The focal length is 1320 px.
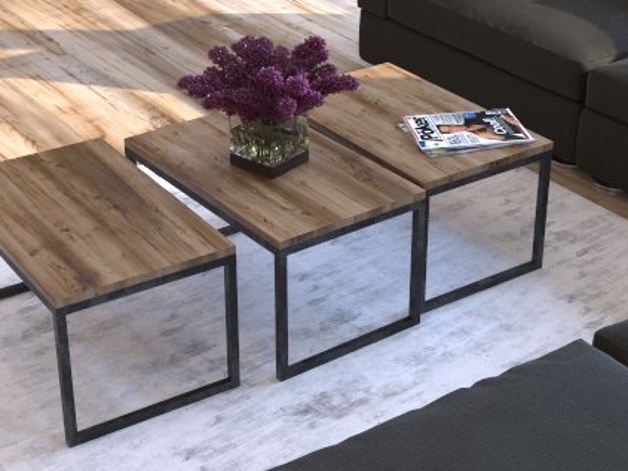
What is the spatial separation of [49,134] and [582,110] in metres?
1.62

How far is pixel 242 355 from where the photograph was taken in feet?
9.76

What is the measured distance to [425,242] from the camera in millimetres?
3040

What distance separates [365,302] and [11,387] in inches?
33.8

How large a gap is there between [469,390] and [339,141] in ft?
3.52

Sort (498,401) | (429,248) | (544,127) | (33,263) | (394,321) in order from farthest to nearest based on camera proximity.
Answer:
(544,127)
(429,248)
(394,321)
(33,263)
(498,401)

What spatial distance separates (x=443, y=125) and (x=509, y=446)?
4.20ft

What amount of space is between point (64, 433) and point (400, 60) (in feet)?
6.75

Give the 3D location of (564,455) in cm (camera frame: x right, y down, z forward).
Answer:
(39, 34, 207)

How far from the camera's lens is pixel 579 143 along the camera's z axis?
3725 millimetres

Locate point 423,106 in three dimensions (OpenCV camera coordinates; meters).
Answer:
(0.28, -0.33, 3.35)

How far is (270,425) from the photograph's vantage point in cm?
275

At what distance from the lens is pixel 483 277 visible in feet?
10.8

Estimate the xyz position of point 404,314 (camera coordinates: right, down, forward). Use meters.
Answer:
(0.22, 0.19, 3.13)

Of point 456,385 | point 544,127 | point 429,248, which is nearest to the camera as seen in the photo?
point 456,385

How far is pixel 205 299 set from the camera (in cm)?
319

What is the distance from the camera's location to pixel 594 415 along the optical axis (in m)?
2.17

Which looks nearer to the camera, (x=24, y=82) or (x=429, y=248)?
(x=429, y=248)

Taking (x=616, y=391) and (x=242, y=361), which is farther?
(x=242, y=361)

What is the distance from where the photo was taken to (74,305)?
2545 mm

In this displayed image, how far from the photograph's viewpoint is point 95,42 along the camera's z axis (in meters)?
4.80

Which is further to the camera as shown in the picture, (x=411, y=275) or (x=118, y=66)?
(x=118, y=66)

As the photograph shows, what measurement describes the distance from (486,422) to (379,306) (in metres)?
1.03
